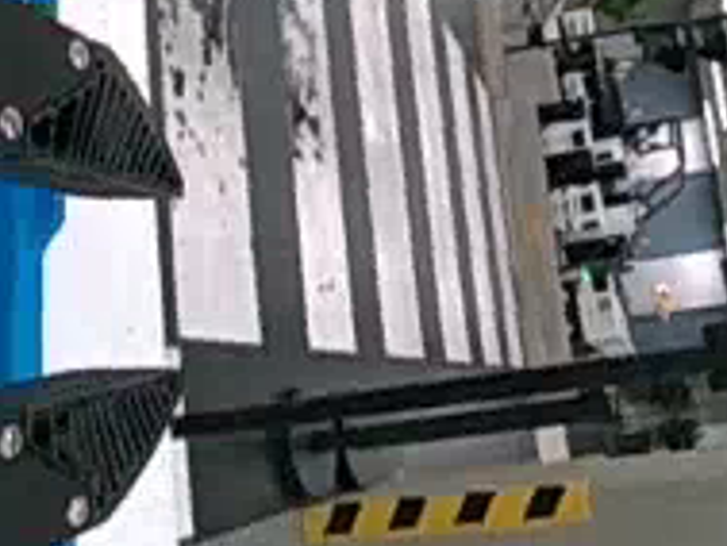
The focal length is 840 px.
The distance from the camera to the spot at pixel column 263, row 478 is 220.1 cm.
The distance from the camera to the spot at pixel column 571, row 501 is 212.5 cm.
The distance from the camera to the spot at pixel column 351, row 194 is 319.1 cm.
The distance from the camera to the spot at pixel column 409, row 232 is 390.5 cm.
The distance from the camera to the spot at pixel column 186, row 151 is 208.2 cm.
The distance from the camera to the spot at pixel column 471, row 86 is 596.9 cm.
